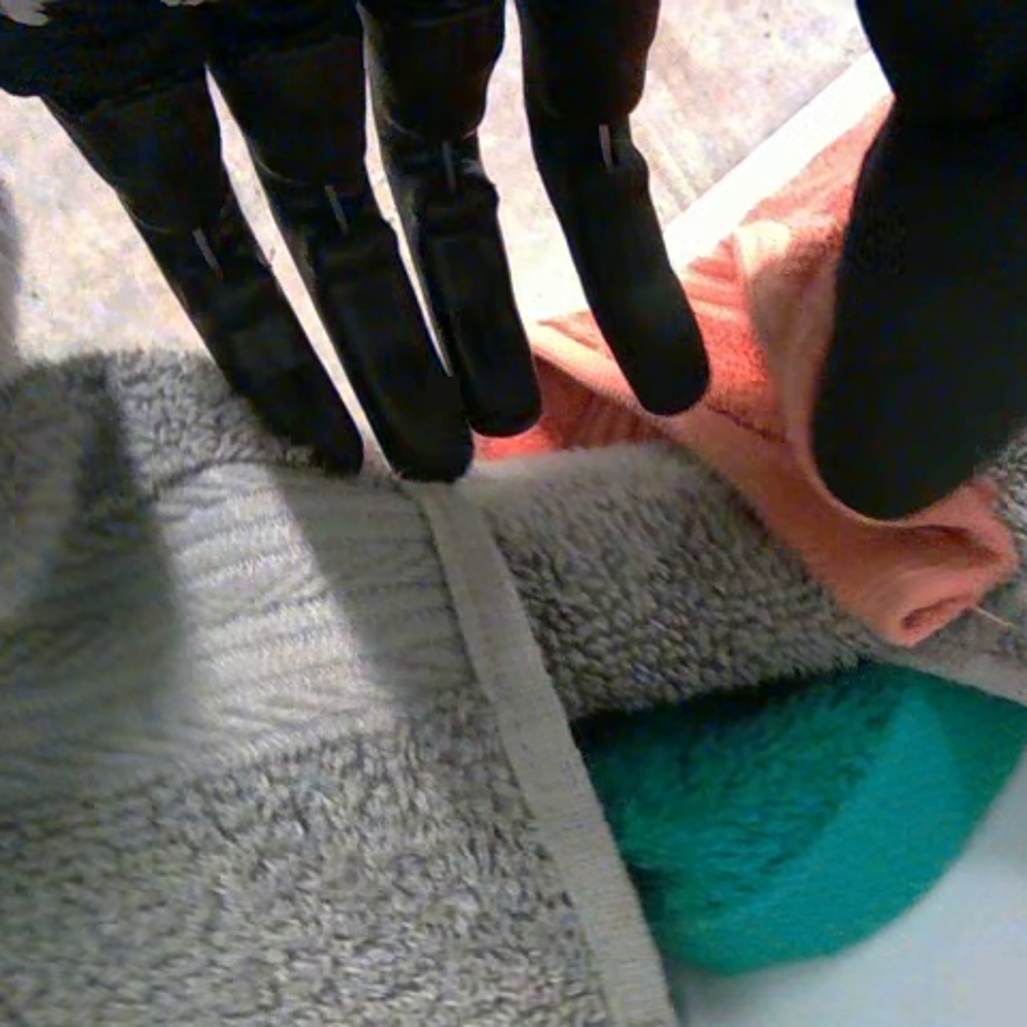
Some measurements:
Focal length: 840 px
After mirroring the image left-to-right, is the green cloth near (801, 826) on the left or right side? left
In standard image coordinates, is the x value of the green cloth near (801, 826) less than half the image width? no
